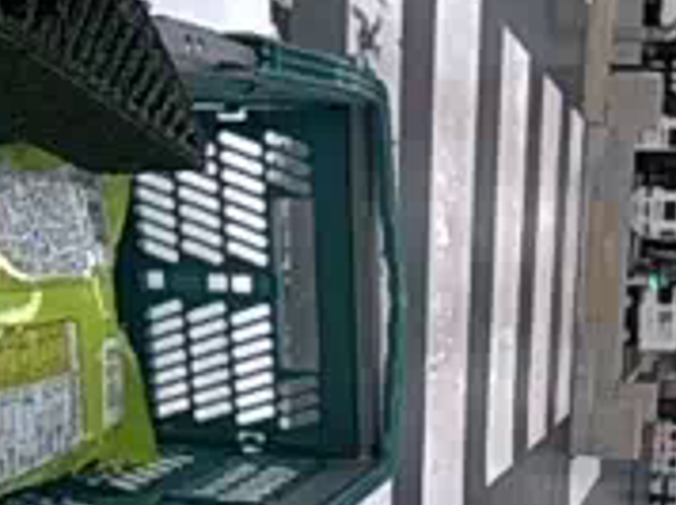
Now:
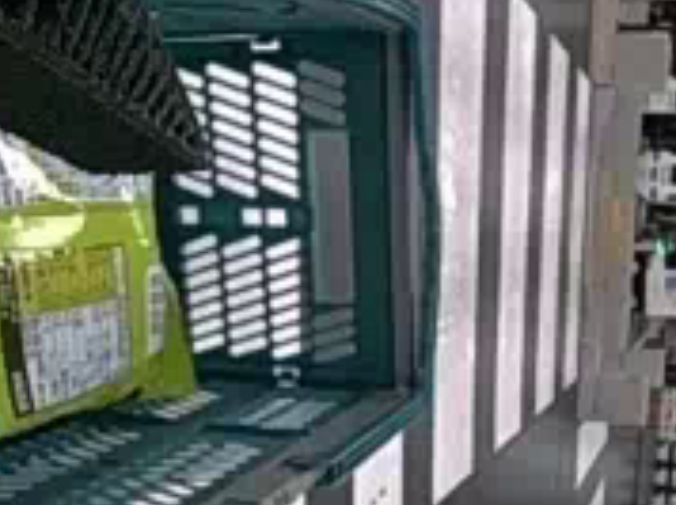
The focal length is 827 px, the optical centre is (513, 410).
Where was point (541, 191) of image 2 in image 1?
[533, 227]
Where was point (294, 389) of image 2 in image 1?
[258, 455]
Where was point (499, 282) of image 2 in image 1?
[491, 318]
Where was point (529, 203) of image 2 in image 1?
[522, 238]
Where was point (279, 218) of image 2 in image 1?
[244, 284]
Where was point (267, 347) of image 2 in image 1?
[232, 412]
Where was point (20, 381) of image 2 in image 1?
out of view
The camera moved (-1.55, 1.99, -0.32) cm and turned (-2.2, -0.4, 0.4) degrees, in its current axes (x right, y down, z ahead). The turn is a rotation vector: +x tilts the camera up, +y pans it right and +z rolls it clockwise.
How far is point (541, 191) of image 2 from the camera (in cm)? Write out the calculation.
Same point in image 1: (533, 227)
Lens distortion: small
With the camera's turn undone = (533, 227) rotated by (2.2, 0.4, -0.4) degrees = (538, 193)
Disparity in x = 538 - 541 = -3 px, too small to triangulate
Depth by eye ≈ 470.8 cm
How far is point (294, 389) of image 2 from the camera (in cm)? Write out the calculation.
Same point in image 1: (258, 455)
Lens distortion: small
With the camera's turn undone = (258, 455) rotated by (2.2, 0.4, -0.4) degrees = (265, 425)
Disparity in y = 425 - 389 = 36 px
Pixels from centre = 425 - 410 = 15 px
Depth = (focal length × move down - pixels from centre × move ahead) / disparity = (827 × 1.99 - 15 × (-0.32)) / 36 = (1645.73 - (-4.8)) / 36 = 1650.53 / 36 = 45.8 cm
